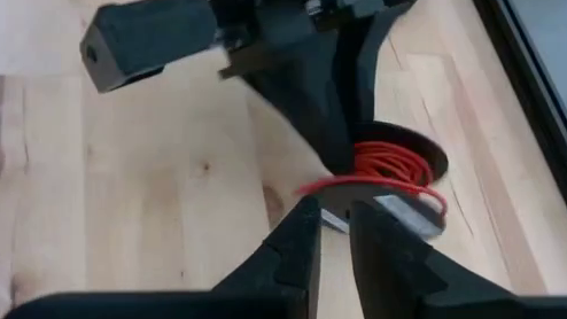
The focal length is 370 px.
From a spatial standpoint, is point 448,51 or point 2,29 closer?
point 2,29

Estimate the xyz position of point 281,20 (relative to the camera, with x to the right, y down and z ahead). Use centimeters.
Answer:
(-0.1, -5.1, 13.5)

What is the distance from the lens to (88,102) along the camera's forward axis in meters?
0.20

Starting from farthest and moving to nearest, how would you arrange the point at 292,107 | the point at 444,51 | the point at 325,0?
the point at 444,51, the point at 292,107, the point at 325,0

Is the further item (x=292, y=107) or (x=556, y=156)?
(x=556, y=156)

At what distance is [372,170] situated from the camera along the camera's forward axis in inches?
6.98

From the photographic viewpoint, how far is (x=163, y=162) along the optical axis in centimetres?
19.8

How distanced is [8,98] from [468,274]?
0.708 ft

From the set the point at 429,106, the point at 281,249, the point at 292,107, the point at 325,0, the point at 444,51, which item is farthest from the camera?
the point at 444,51

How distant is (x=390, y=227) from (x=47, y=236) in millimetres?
158

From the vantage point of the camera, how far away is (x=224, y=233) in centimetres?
19.3

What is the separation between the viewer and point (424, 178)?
175 millimetres

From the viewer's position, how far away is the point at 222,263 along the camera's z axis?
0.613ft

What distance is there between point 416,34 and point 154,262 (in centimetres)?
24.8

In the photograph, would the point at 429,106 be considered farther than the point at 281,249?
Yes

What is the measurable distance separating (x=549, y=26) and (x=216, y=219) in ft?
6.90

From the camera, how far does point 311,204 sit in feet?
0.32

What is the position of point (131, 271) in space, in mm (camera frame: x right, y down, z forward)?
(-70, 51, 175)

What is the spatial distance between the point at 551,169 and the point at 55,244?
1.067ft

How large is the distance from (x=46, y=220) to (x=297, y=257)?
0.15 metres

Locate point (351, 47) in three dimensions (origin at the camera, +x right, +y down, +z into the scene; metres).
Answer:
(0.032, -0.052, 0.169)

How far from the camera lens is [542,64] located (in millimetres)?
288

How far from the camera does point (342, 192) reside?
0.573ft
